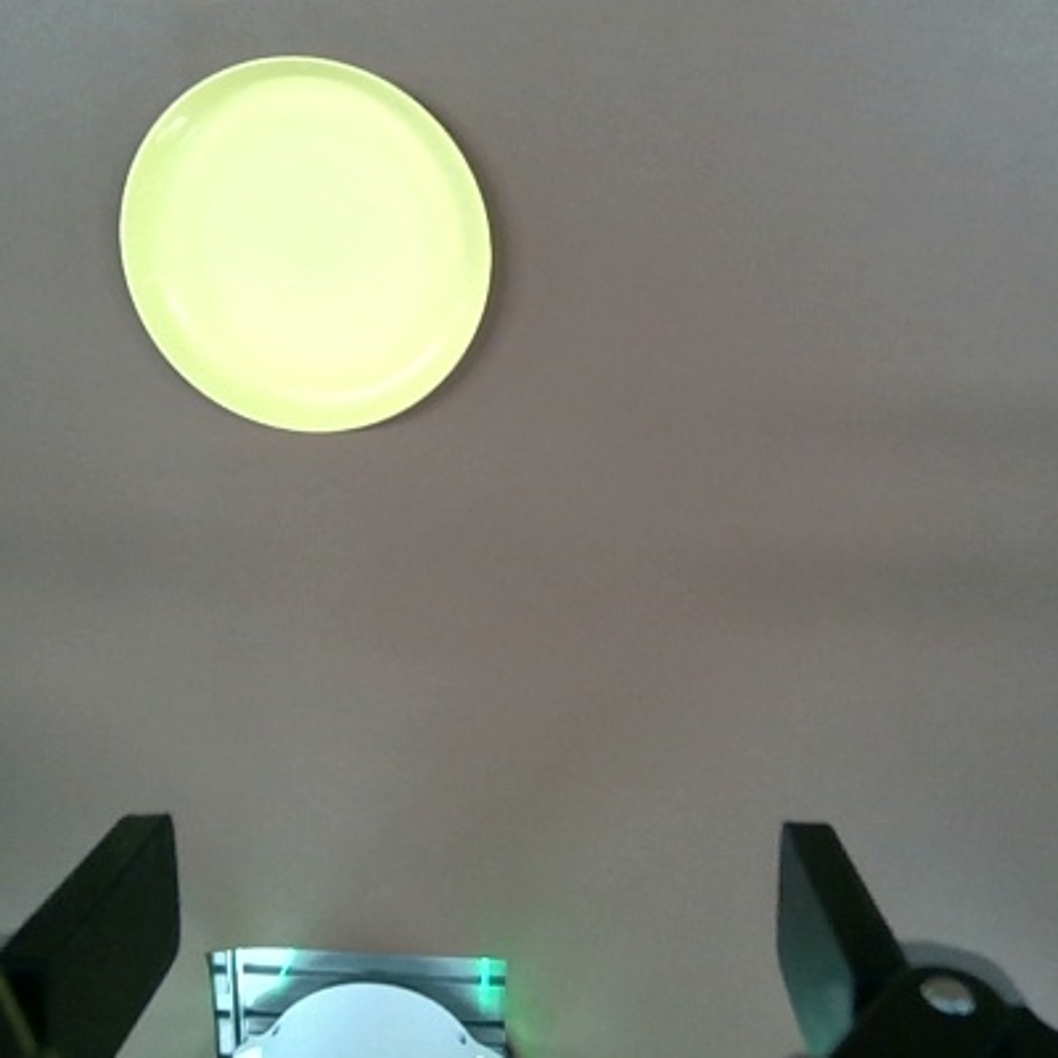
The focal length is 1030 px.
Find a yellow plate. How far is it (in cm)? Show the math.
Pixel: (305, 239)
Endpoints: (305, 59), (305, 429)
Size in the image = 429 − 59 = 370 px
Actual size ≈ 18.6 cm
Depth = focal length × actual size ÷ size in the image = 1030 × 18.6 ÷ 370 = 51.8 cm
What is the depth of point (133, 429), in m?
0.561
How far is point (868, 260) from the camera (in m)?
0.531
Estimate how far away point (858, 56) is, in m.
0.499
